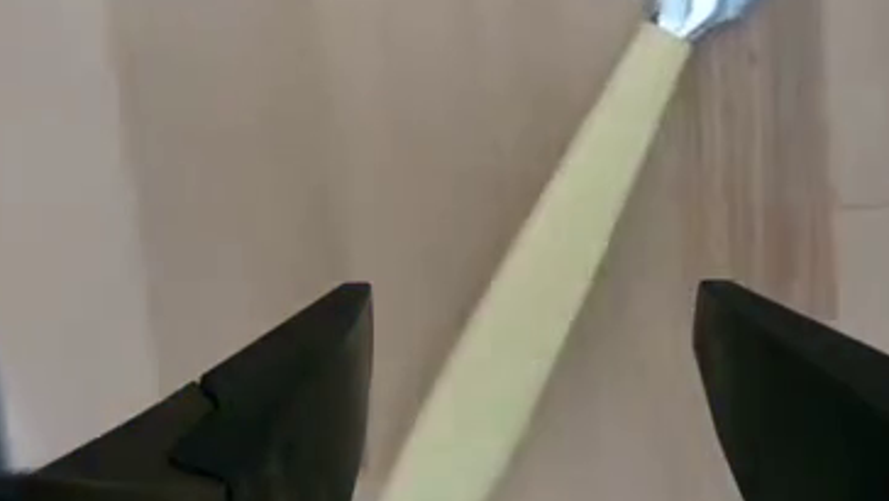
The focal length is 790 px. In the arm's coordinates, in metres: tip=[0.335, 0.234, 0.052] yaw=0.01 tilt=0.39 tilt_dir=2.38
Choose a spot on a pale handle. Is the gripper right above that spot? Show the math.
Pale handle: pixel (531, 314)
Spot straight below the gripper: (572, 262)
Offset right in the picture ≈ -0.007 m
Offset up in the picture ≈ -0.010 m
Picture right, in the arm's axes = (cos(yaw), sin(yaw)) = (cos(0.01), sin(0.01)) = (1.000, 0.010)
Picture up, in the arm's axes = (-sin(yaw), cos(yaw)) = (-0.010, 1.000)
Move = offset right × picture right + offset up × picture up = -0.007 × (1.000, 0.010) + (-0.010) × (-0.010, 1.000) = (-0.007, -0.010) m
Target = tip + move = (0.335, 0.234) + (-0.007, -0.010) = (0.328, 0.224) m
Distance to move = √((-0.007)² + (-0.010)²) = 0.012 m
Lined up (within 0.02 m)? 0.012 < 0.02, so yes
